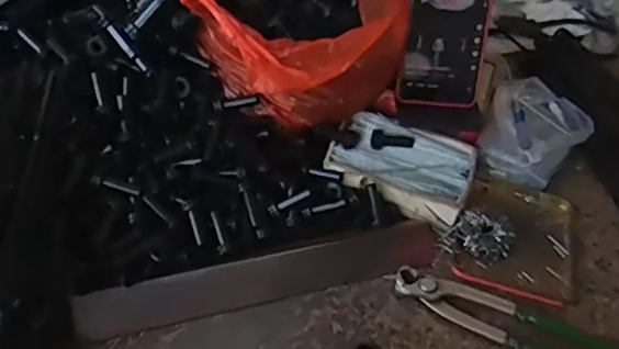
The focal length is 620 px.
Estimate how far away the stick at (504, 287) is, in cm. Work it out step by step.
Opposite edges: (452, 270), (561, 306)
Physical span ≈ 9.4 cm
Span in the image = √((561 − 452)² + (306 − 270)²) = 115 px
Distance = focal length × physical span / span in the image = 620 × 9.4 / 115 = 50.7 cm
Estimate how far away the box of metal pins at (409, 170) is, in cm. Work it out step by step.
Opposite edges: (330, 143), (469, 190)
Physical span ≈ 13.4 cm
Span in the image = √((469 − 330)² + (190 − 143)²) = 147 px
Distance = focal length × physical span / span in the image = 620 × 13.4 / 147 = 56.5 cm
